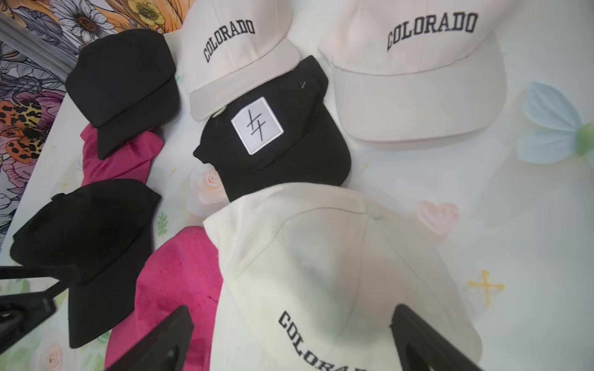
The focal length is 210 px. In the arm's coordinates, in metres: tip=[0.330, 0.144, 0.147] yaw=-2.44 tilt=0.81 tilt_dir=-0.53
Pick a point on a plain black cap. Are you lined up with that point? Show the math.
Plain black cap: pixel (89, 229)
Going straight down, the gripper lands at: (335, 283)
Offset right in the picture: about -0.343 m
Offset up in the picture: about 0.057 m
Picture right, in the arm's axes = (cos(yaw), sin(yaw)) = (cos(-2.44), sin(-2.44)) = (-0.764, -0.645)
Picture up, in the arm's axes = (-sin(yaw), cos(yaw)) = (0.645, -0.764)
Move = offset right * picture right + offset up * picture up = -0.343 * (-0.764, -0.645) + 0.057 * (0.645, -0.764) = (0.299, 0.178) m
Target = tip + move = (0.330, 0.144) + (0.299, 0.178) = (0.629, 0.322) m
Length of the move = sqrt(0.299^2 + 0.178^2) = 0.348 m
Lined up (within 0.02 m)? 0.348 >= 0.02, so no
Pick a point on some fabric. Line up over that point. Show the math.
Fabric: pixel (238, 50)
Going straight down, the gripper lands at: (335, 283)
Offset right in the picture: about -0.117 m
Offset up in the picture: about 0.289 m
Picture right, in the arm's axes = (cos(yaw), sin(yaw)) = (cos(-2.44), sin(-2.44)) = (-0.764, -0.645)
Picture up, in the arm's axes = (-sin(yaw), cos(yaw)) = (0.645, -0.764)
Move = offset right * picture right + offset up * picture up = -0.117 * (-0.764, -0.645) + 0.289 * (0.645, -0.764) = (0.276, -0.145) m
Target = tip + move = (0.330, 0.144) + (0.276, -0.145) = (0.606, -0.001) m
Length of the move = sqrt(0.276^2 + (-0.145)^2) = 0.312 m
Lined up to begin with (within 0.02 m)? 0.312 >= 0.02, so no
